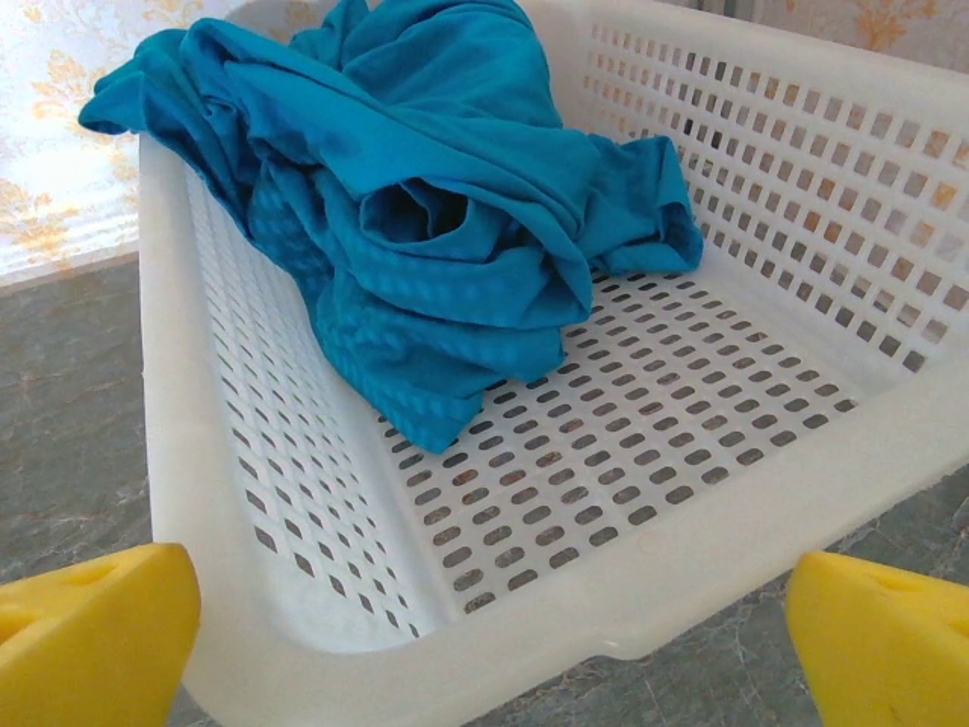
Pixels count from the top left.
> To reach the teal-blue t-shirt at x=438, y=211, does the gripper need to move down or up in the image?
up
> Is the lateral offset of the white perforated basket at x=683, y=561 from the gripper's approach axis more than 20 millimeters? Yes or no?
yes
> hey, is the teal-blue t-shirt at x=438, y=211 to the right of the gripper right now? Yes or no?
no
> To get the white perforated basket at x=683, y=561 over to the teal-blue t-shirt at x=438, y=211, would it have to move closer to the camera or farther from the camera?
farther
